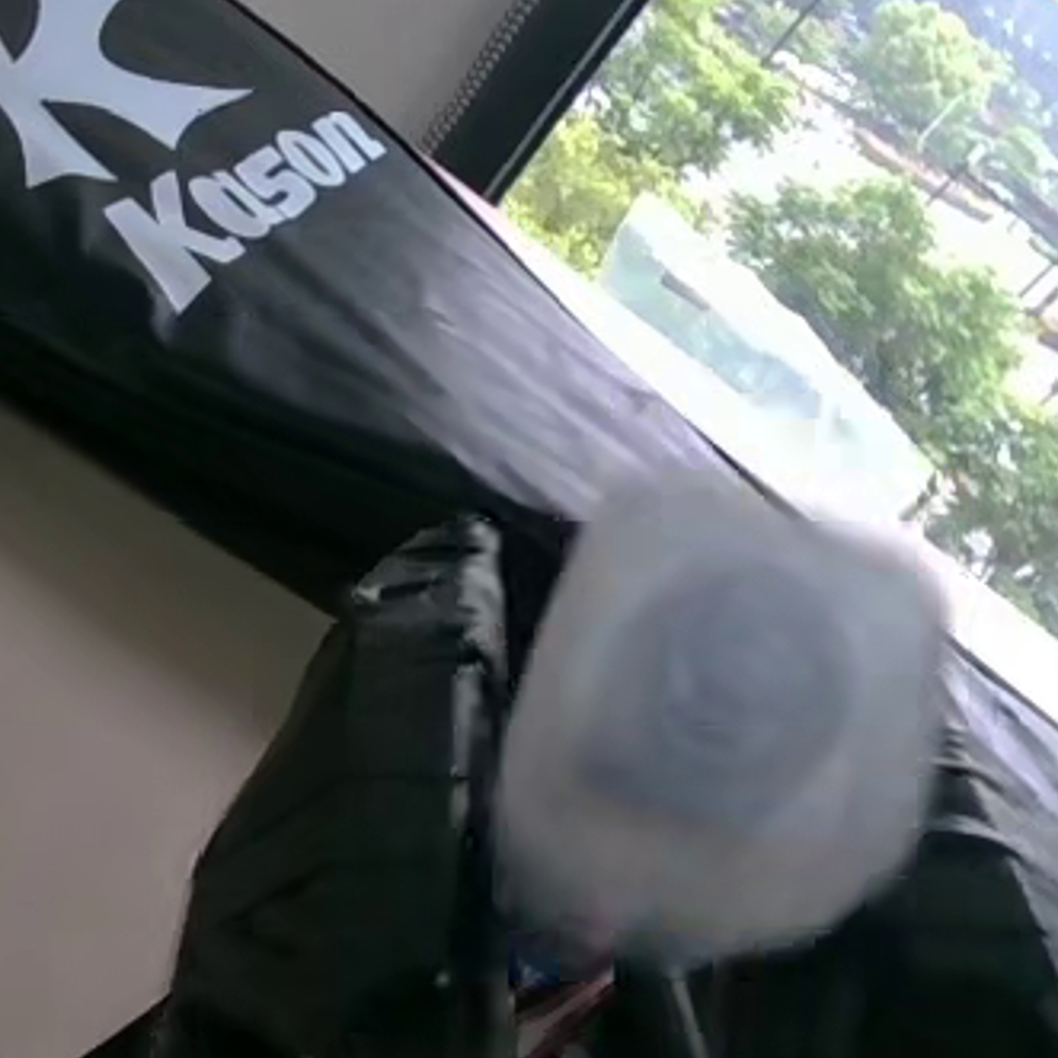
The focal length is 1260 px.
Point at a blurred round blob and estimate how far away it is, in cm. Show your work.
Position in the image: (714, 711)
Opposite edges: (657, 961), (795, 519)
Span in pixels = √((795 − 657)² + (961 − 519)²) = 463 px
True span ≈ 2.4 cm
Distance from the camera = focal length × true span / span in pixels = 1260 × 2.4 / 463 = 6.5 cm
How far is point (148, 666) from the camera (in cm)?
24.5
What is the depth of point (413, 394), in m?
0.285
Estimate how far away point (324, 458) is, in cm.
27.0
